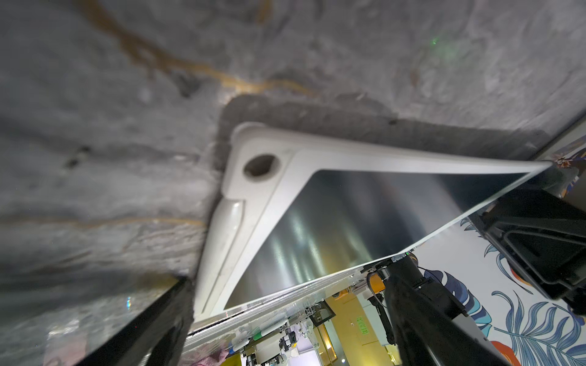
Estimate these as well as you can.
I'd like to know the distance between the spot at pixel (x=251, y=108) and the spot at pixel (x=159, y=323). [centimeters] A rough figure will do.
8

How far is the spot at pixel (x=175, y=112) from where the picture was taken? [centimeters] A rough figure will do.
4

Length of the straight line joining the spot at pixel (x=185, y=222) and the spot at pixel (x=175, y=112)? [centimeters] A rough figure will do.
3

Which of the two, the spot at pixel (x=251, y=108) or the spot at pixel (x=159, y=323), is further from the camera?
spot at pixel (x=159, y=323)

